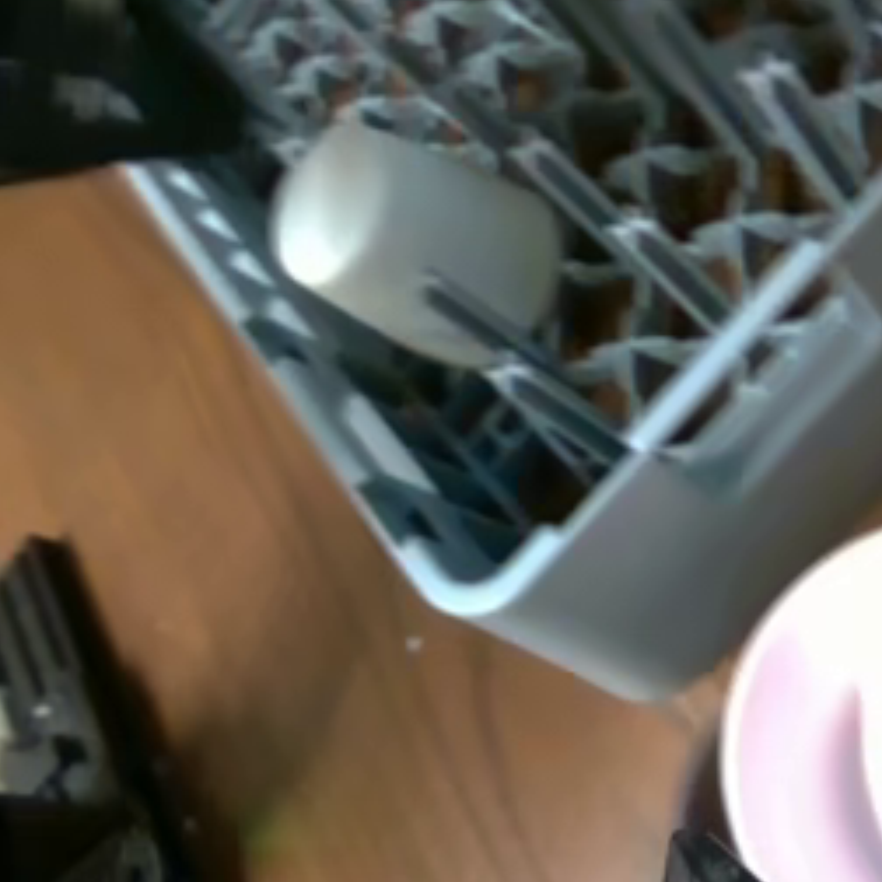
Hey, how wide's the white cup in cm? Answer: Something like 6.3 cm.
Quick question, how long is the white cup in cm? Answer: I'd guess 10.6 cm.
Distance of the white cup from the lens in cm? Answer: About 36.9 cm.
